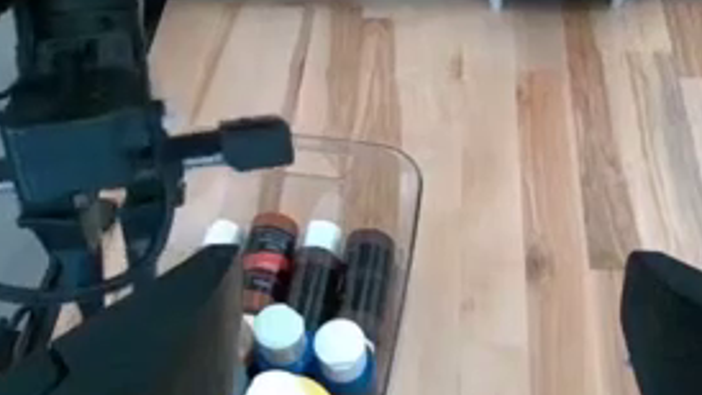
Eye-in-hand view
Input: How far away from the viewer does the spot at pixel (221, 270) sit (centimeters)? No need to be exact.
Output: 10 cm.
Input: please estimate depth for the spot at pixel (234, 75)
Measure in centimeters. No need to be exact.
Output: 71 cm.
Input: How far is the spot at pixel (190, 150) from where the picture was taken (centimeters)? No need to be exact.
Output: 38 cm.
